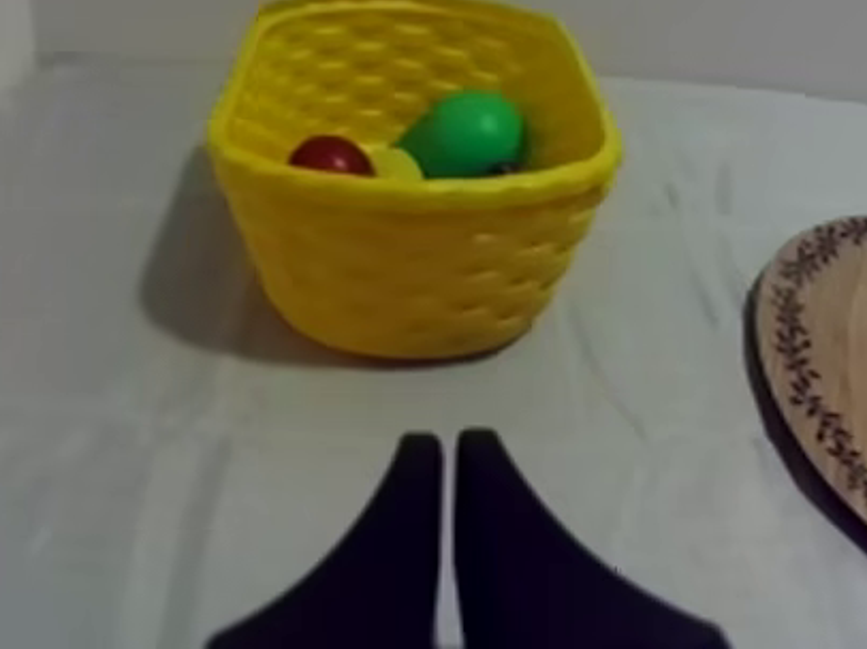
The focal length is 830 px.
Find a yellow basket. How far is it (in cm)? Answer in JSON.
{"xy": [417, 261], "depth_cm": 33.2}
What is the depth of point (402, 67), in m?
0.514
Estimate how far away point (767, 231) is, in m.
0.488
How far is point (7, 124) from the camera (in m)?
0.565
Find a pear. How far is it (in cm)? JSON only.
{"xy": [466, 131], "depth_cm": 45.8}
